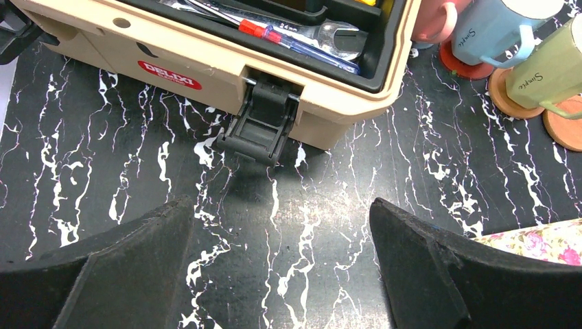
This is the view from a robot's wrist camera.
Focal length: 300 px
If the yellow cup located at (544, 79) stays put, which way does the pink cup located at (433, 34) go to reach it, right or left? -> right
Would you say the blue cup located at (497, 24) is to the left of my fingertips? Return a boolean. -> False
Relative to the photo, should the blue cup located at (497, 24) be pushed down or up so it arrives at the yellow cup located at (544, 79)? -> down
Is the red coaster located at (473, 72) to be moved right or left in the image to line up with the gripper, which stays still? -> left
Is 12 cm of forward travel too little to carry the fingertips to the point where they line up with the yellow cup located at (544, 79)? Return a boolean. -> True
